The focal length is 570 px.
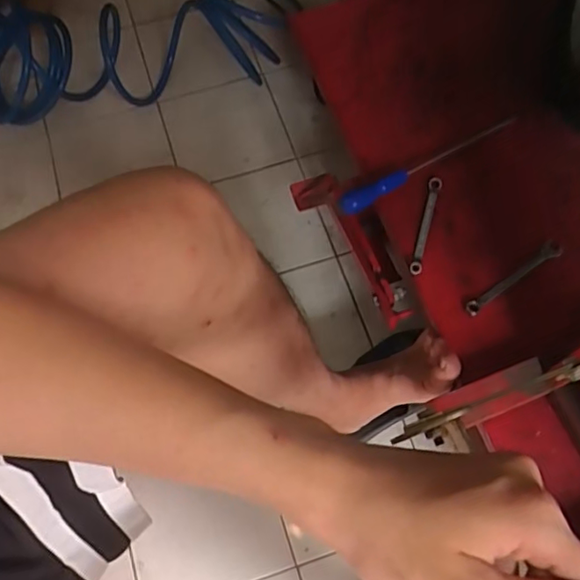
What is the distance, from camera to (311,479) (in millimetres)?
240

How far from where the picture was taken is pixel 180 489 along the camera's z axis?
2.452 feet

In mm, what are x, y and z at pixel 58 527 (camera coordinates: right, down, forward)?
(-146, 150, 360)

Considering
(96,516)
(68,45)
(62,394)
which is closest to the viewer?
(62,394)

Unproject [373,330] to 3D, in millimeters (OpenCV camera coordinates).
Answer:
(119, 59, 820)

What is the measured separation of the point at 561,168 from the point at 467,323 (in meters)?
0.220

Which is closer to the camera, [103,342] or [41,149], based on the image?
[103,342]

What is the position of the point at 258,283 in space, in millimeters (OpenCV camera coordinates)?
(-24, -5, 435)

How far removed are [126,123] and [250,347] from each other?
0.656 metres

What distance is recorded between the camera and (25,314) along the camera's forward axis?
267 millimetres

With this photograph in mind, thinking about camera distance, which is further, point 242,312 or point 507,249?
point 507,249

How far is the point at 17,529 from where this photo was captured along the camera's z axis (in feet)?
1.090

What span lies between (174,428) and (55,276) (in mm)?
119

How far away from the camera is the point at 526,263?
2.192 ft

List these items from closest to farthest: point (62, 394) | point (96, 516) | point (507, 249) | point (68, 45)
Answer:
point (62, 394) → point (96, 516) → point (507, 249) → point (68, 45)

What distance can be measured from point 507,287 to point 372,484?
0.483m

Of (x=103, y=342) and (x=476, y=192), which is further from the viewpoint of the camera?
(x=476, y=192)

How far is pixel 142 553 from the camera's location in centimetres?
73.5

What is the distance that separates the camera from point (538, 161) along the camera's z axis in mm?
688

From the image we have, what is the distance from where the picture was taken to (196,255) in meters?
0.335

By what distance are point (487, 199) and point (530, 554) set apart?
53.0 cm

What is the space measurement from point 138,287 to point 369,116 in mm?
529

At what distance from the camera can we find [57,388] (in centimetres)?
24.6
